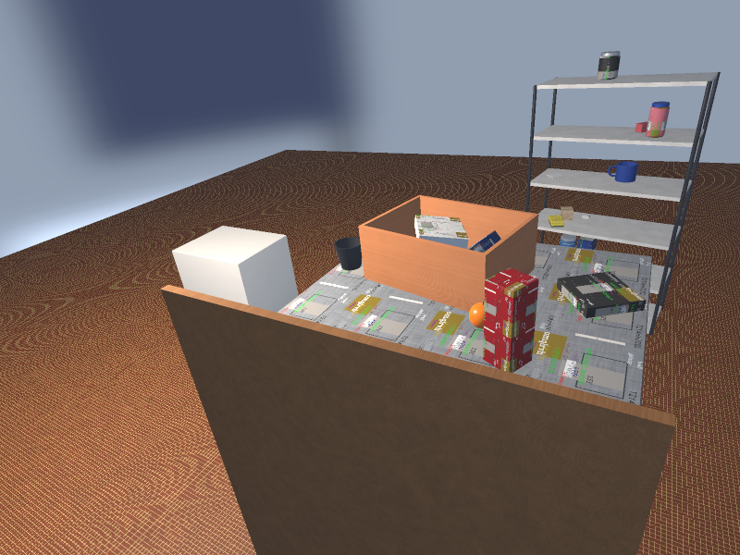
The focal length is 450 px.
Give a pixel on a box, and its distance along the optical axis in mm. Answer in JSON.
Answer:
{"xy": [510, 319], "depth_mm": 872}

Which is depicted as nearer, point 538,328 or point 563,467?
point 563,467

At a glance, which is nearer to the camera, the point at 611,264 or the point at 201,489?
the point at 611,264

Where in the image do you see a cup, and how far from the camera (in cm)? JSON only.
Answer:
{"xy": [349, 254], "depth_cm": 139.2}

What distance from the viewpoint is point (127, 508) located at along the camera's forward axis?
1646 millimetres

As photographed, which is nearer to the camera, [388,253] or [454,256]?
[454,256]

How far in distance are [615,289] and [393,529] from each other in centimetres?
76.8

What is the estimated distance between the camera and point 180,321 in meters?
0.950

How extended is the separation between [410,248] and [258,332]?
515 mm

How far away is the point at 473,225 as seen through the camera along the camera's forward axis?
54.47 inches

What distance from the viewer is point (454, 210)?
1.406 m

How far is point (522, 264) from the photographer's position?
4.061 ft

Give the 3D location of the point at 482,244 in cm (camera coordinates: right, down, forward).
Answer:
(31.3, -9.1, 126.0)

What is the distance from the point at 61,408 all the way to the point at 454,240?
6.848 ft

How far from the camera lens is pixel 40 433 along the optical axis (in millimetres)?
2033

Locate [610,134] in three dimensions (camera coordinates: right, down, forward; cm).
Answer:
(109.2, -64.8, 205.0)

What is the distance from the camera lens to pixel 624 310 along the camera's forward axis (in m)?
1.081

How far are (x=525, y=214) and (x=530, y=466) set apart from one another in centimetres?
78.5

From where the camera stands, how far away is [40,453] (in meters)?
1.924

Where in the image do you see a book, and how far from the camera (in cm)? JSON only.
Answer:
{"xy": [441, 230], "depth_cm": 126.0}
